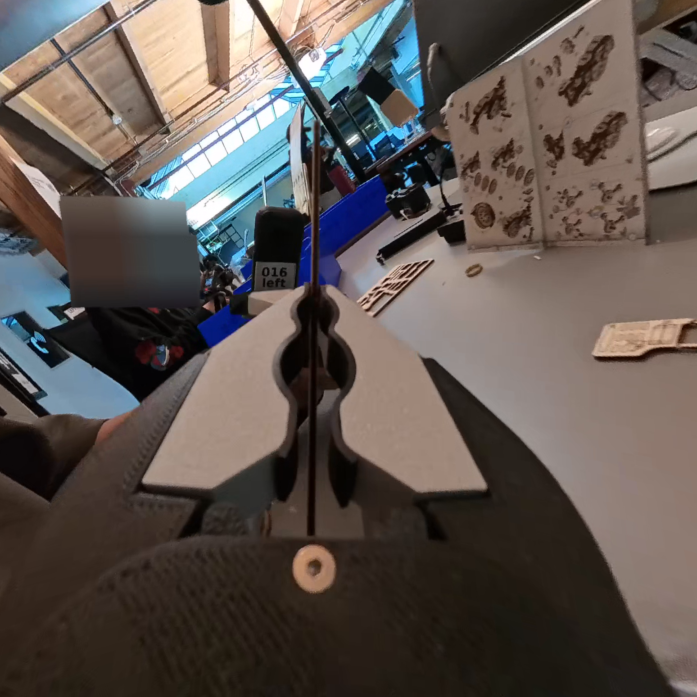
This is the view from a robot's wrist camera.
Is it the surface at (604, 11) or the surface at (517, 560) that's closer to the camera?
surface at (517, 560)

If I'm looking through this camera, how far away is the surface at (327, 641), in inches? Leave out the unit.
1.8

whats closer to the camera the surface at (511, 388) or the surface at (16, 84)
surface at (511, 388)

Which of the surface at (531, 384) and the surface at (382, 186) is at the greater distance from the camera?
surface at (382, 186)

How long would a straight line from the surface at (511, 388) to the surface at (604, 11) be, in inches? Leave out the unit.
9.9

